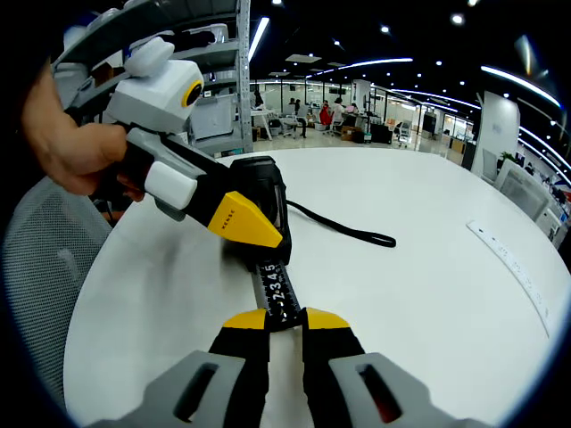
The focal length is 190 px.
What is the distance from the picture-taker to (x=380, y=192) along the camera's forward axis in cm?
29.3

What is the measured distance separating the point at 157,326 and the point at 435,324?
0.229m

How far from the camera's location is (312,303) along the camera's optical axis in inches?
5.36

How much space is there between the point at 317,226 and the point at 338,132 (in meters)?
4.993

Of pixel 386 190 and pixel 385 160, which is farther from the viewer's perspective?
pixel 385 160

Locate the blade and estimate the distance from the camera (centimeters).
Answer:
(277, 291), 13.3 centimeters

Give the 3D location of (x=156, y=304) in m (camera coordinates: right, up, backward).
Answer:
(-0.117, -0.075, -0.124)

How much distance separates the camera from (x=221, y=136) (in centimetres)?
101.4

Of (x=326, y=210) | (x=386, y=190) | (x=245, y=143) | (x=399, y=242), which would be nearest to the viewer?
(x=399, y=242)

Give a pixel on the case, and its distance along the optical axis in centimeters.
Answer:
(265, 189), 14.0 centimeters

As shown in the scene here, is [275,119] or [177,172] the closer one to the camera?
[177,172]

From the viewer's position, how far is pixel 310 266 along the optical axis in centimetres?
16.8

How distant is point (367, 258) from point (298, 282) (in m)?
0.074

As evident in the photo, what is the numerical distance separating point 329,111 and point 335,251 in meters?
5.531

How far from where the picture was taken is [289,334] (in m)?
0.113

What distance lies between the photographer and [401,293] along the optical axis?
136 millimetres

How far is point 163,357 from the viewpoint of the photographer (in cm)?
8.7

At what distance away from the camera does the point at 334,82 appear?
4.882 meters

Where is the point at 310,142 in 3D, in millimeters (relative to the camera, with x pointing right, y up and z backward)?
(474, 1679, -3797)
